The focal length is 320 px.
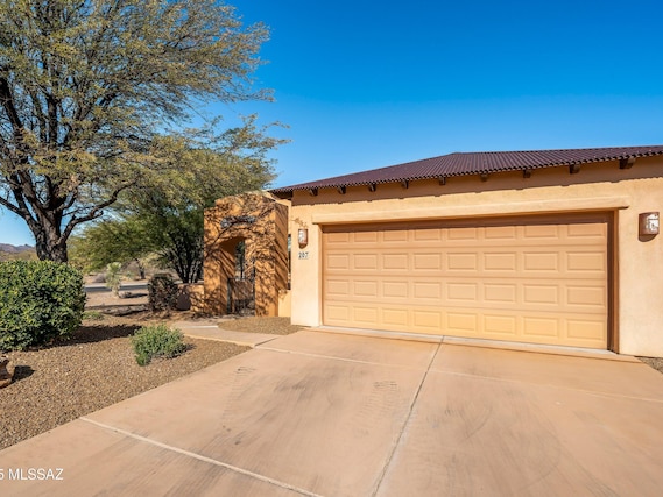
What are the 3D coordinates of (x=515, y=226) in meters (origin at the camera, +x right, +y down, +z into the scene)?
(3.55, -0.43, 6.21)

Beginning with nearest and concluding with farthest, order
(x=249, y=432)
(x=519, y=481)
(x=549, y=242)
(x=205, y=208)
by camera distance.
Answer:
(x=519, y=481)
(x=249, y=432)
(x=549, y=242)
(x=205, y=208)

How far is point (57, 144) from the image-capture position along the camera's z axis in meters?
8.09

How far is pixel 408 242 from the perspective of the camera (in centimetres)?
712

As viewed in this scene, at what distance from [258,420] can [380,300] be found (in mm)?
4478

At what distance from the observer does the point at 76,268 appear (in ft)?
20.9

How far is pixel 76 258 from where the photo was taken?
1311 centimetres

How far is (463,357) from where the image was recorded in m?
5.32

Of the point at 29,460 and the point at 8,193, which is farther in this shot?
the point at 8,193

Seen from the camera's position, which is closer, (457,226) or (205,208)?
(457,226)

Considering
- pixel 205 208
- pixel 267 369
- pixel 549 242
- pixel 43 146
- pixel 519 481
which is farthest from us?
pixel 205 208

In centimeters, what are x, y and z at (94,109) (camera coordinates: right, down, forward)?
(-538, -316, 743)

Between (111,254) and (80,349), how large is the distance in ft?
29.3

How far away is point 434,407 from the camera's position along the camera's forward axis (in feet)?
11.7

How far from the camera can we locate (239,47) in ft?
30.4

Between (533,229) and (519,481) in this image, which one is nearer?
(519,481)

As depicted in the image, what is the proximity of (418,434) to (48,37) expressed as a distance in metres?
10.1

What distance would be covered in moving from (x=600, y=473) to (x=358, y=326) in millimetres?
5257

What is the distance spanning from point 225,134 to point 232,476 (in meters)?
9.43

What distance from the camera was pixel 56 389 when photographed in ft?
13.6

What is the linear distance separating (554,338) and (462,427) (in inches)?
154

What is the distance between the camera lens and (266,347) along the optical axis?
6.04 meters

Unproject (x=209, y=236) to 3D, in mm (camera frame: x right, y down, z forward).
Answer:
(-4198, -399, 11182)
